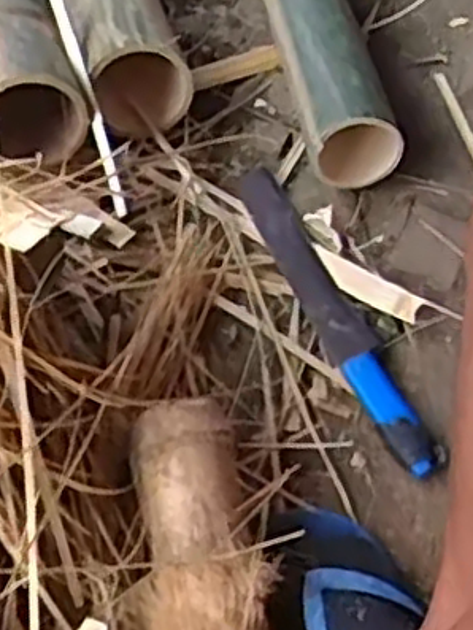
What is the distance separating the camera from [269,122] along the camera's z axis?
1106mm

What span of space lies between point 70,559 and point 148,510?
7.0 centimetres

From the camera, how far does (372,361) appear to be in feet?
2.954

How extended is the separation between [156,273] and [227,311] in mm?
80

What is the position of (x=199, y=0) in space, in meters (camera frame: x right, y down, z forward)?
(-0.052, -0.427, 1.265)

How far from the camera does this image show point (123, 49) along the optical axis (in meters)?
0.981

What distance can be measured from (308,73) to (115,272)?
1.012 feet

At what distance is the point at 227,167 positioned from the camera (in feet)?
3.483

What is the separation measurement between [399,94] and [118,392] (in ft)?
1.764

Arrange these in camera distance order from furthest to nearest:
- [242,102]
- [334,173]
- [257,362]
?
[242,102], [334,173], [257,362]

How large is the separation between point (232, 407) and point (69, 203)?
10.11 inches

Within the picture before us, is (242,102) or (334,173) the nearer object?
(334,173)

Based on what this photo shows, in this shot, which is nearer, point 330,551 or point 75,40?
point 330,551

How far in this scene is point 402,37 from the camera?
3.942ft

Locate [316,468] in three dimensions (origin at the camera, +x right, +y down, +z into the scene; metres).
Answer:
(0.072, 0.136, 0.863)

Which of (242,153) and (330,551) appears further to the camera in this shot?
(242,153)

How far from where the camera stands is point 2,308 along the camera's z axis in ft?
2.321

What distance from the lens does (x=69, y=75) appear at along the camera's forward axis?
3.139ft

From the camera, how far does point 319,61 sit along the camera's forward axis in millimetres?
1008

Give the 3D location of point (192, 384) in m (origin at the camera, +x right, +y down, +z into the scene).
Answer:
(-0.040, 0.063, 0.893)

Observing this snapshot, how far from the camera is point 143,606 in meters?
0.735

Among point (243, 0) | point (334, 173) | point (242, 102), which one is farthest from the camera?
point (243, 0)

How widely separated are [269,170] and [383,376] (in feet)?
0.956
